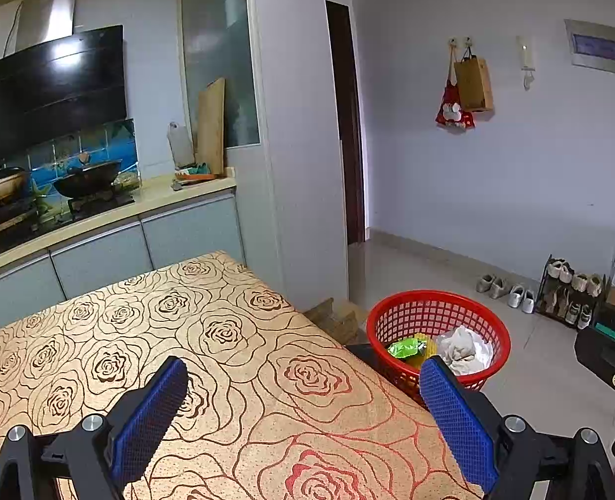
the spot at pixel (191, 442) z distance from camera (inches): 9.1
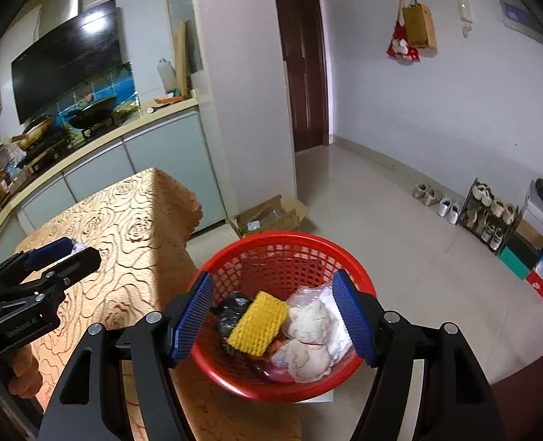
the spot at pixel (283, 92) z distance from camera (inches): 30.6
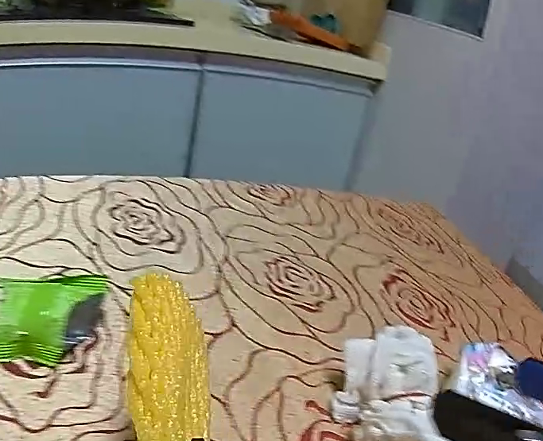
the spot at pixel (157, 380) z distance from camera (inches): 4.7
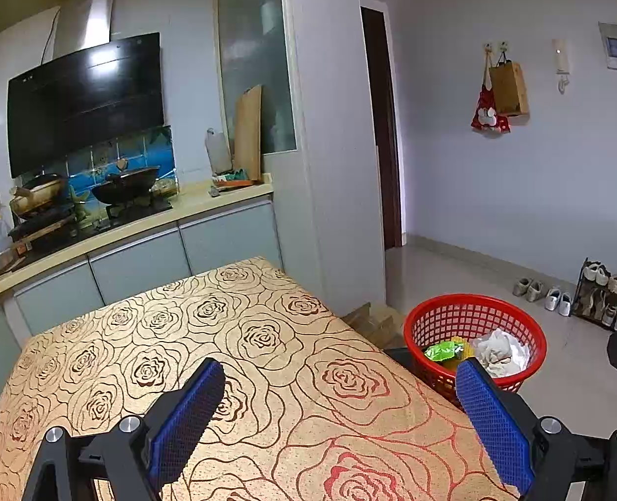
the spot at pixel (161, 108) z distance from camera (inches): 49.3
